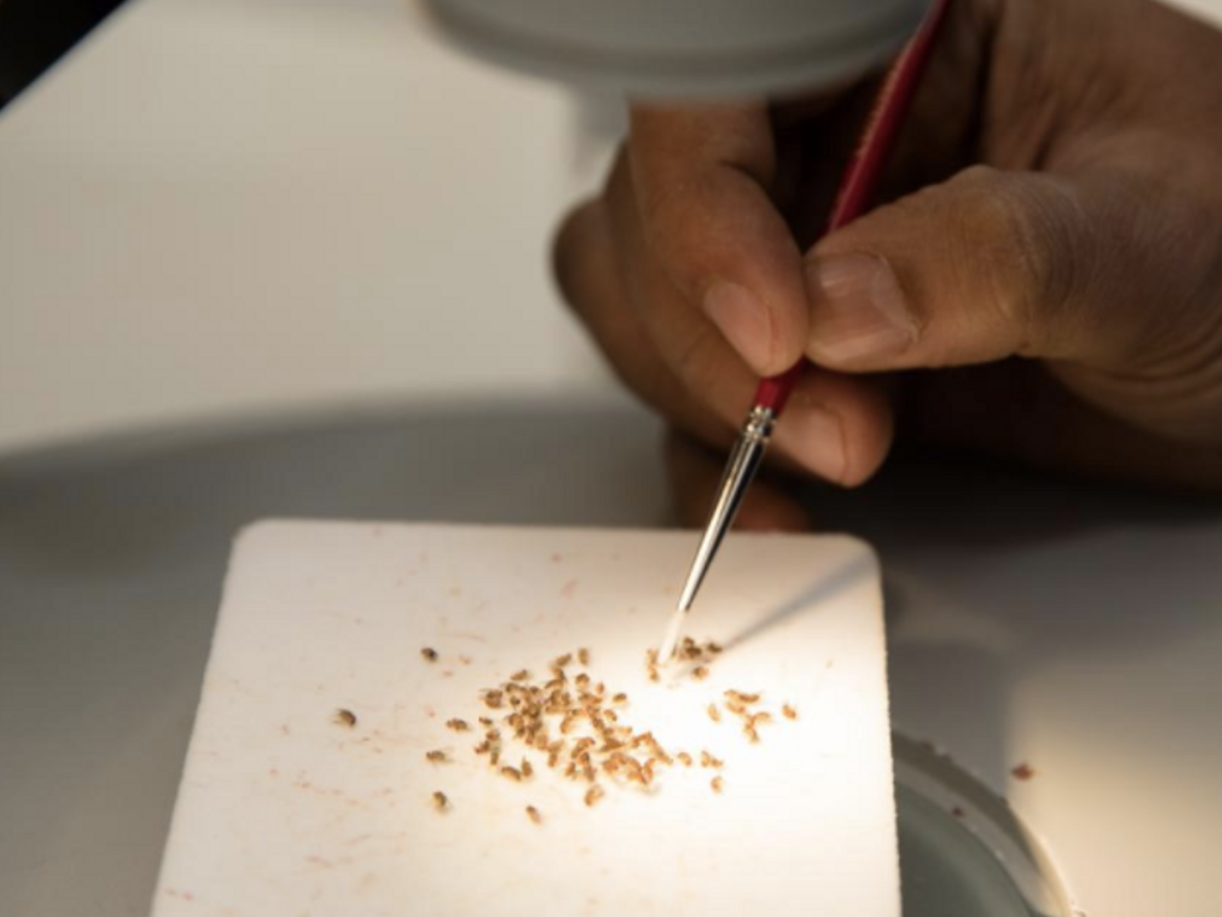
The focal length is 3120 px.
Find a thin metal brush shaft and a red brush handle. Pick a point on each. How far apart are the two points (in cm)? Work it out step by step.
Thin metal brush shaft: at (721, 515), depth ≈ 42.8 cm
Red brush handle: at (920, 47), depth ≈ 45.1 cm
Offset across the image ≈ 7.2 cm
Depth offset = 45.1 - 42.8 = 2.3 cm
Total distance = √(offset across the image² + depth offset²) = √(7.2² + 2.3²) = 7.6 cm
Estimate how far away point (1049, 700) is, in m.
0.448
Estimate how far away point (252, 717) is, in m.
0.402
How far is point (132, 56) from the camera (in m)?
0.608
